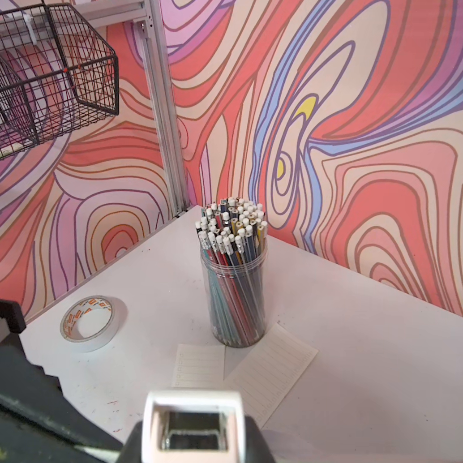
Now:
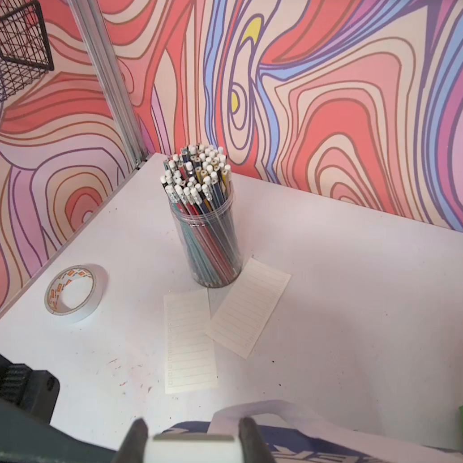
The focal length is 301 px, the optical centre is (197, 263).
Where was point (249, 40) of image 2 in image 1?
[302, 115]
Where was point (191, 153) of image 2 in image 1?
[230, 205]
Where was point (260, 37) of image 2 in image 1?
[313, 114]
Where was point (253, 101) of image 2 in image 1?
[298, 170]
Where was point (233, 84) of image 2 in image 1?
[281, 153]
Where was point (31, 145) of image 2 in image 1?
[84, 178]
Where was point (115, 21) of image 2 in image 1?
[181, 86]
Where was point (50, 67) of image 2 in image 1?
[115, 112]
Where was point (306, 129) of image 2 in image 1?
[349, 204]
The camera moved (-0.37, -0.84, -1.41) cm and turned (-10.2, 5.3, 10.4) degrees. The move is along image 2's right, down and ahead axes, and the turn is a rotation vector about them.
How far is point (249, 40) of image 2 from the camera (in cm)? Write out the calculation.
Match in image 1: (302, 115)
Lens distortion: small, but non-square pixels can throw off triangulation
Depth ~ 44.7 cm
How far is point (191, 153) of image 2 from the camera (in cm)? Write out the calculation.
Match in image 1: (230, 205)
Lens distortion: small, but non-square pixels can throw off triangulation
Depth ~ 35.2 cm
